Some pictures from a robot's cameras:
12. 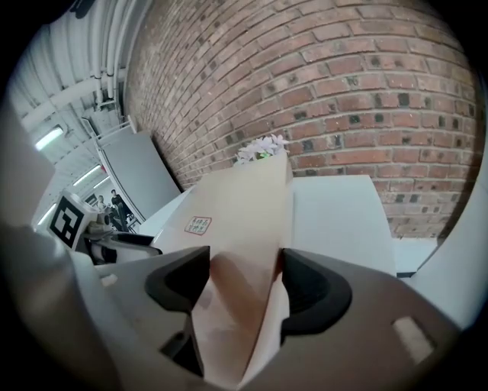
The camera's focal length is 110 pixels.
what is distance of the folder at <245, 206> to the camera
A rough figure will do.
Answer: Roughly 12 centimeters.
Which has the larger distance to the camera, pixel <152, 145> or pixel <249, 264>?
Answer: Pixel <152, 145>.
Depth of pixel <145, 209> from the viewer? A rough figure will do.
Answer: Roughly 91 centimeters.
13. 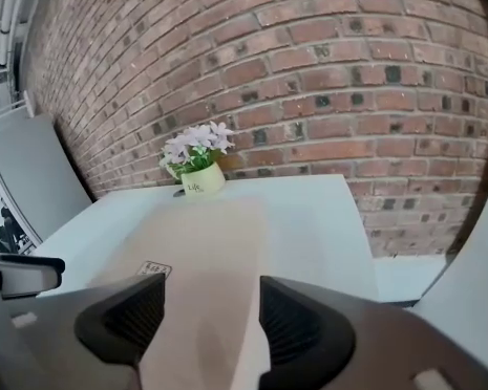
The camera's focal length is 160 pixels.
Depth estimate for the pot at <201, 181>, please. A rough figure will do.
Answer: Roughly 41 centimeters.
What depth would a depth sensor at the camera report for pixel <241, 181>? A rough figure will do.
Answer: Roughly 47 centimeters.
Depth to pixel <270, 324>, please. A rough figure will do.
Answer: Roughly 8 centimeters.
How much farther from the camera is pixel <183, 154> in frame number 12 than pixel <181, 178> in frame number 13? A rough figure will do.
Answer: 45 centimeters.
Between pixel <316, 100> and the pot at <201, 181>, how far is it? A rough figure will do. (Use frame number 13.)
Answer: Roughly 35 centimeters.
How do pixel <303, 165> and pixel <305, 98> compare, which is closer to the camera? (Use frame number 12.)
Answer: Pixel <305, 98>.
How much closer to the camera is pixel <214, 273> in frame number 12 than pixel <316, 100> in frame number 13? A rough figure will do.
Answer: 26 centimeters.
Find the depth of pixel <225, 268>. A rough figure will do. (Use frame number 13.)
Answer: Roughly 22 centimeters.
